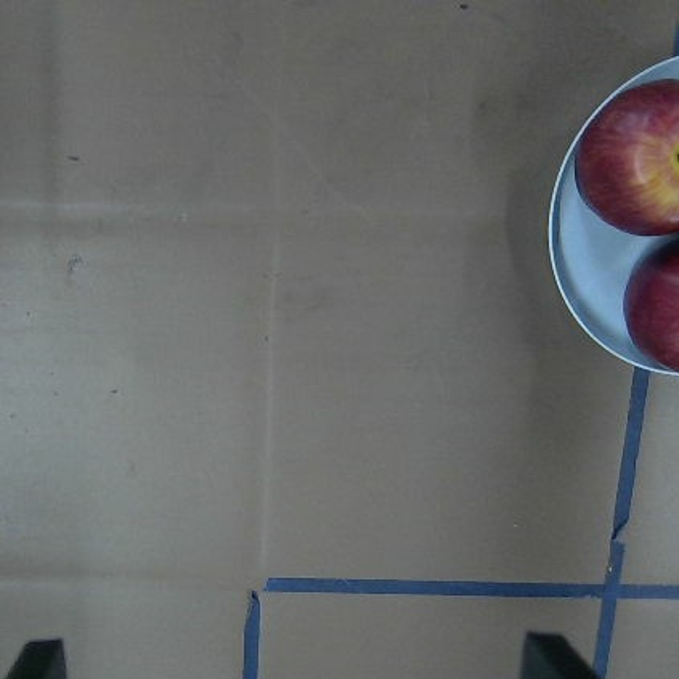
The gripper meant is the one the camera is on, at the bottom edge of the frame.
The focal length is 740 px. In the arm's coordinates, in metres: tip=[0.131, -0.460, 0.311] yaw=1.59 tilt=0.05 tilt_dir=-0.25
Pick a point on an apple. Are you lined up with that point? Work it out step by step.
Apple: at (660, 153)
Spot straight below the gripper: (262, 407)
Error right in the image ≈ 0.198 m
Error up in the image ≈ 0.139 m
Image right, in the arm's axes = (cos(yaw), sin(yaw)) = (cos(1.59), sin(1.59)) = (-0.019, 1.000)
Image up, in the arm's axes = (-sin(yaw), cos(yaw)) = (-1.000, -0.019)
Move = error right · image right + error up · image up = 0.198 · (-0.019, 1.000) + 0.139 · (-1.000, -0.019) = (-0.143, 0.195) m
New position = tip + move = (0.131, -0.460) + (-0.143, 0.195) = (-0.012, -0.265) m
Length of the move = √((-0.143)² + 0.195²) = 0.242 m
Lined up (within 0.02 m)? 0.242 ≥ 0.02, so no
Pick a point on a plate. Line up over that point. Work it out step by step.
Plate: at (596, 256)
Spot straight below the gripper: (262, 407)
Error right in the image ≈ 0.199 m
Error up in the image ≈ 0.091 m
Image right, in the arm's axes = (cos(yaw), sin(yaw)) = (cos(1.59), sin(1.59)) = (-0.019, 1.000)
Image up, in the arm's axes = (-sin(yaw), cos(yaw)) = (-1.000, -0.019)
Move = error right · image right + error up · image up = 0.199 · (-0.019, 1.000) + 0.091 · (-1.000, -0.019) = (-0.095, 0.197) m
New position = tip + move = (0.131, -0.460) + (-0.095, 0.197) = (0.036, -0.263) m
Length of the move = √((-0.095)² + 0.197²) = 0.219 m
Lined up already (within 0.02 m)? 0.219 ≥ 0.02, so no
